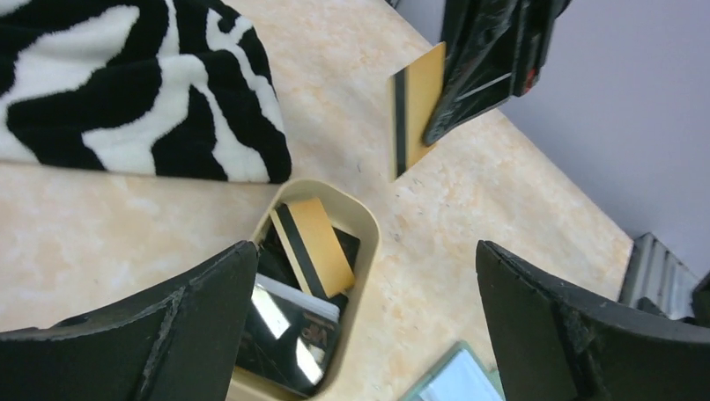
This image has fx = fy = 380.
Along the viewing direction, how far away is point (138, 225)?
Approximately 30.2 cm.
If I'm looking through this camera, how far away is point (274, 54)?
51.6 cm or so.
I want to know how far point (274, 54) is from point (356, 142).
The distance is about 17.0 cm.
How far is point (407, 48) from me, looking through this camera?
Somewhere near 71.9 cm.
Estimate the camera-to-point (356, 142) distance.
Around 48.4 cm.
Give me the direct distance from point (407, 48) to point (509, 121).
I'd say 24.3 cm.
